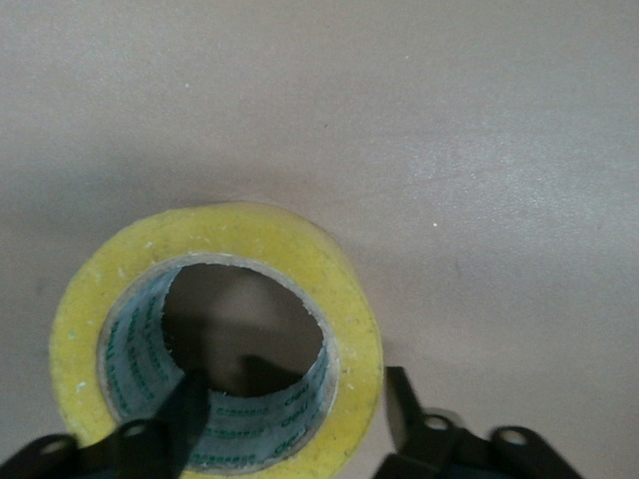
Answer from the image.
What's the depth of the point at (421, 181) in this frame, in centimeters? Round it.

16

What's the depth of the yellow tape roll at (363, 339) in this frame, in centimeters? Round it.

12

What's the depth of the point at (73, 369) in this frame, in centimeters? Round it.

12

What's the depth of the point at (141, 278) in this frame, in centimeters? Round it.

12

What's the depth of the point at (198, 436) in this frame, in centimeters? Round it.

14

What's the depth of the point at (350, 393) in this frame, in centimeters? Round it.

13

